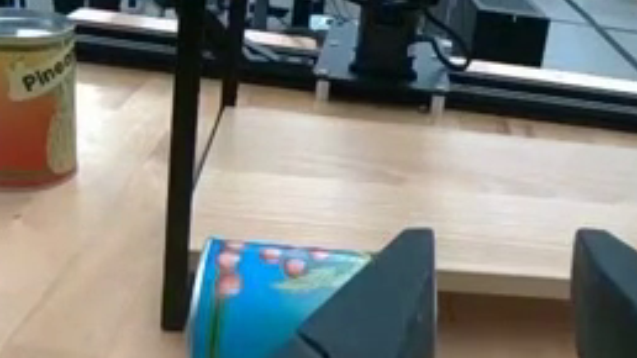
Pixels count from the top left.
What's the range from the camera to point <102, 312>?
~41.9 centimeters

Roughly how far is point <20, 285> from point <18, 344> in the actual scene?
~5.0 centimeters

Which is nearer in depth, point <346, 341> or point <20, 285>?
point <346, 341>

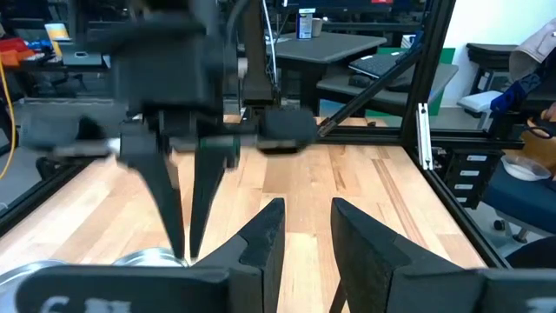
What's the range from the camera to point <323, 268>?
~38.3 centimeters

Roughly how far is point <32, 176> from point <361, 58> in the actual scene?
~240.5 centimeters

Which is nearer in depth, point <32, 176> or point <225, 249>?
point <225, 249>

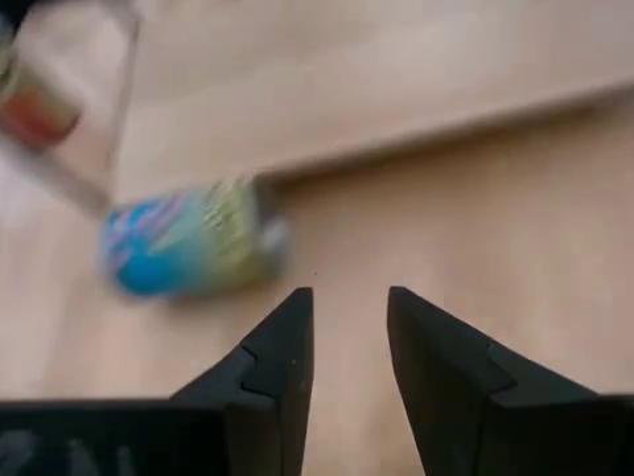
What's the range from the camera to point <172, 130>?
~32.4 centimeters

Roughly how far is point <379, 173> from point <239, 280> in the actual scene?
~12.5 centimeters

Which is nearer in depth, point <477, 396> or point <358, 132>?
point <477, 396>

